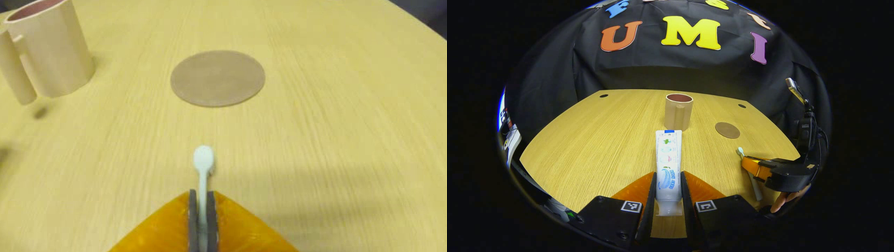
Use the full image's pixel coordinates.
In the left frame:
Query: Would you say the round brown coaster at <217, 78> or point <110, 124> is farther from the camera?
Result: The round brown coaster at <217, 78>.
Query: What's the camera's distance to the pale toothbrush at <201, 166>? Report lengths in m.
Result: 0.17 metres.
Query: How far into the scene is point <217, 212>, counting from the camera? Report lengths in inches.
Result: 5 inches.
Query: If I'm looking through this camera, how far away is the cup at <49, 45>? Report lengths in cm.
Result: 19 centimetres.
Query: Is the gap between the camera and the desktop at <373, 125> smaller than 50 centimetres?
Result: Yep.
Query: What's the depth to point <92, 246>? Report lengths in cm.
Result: 13 centimetres.
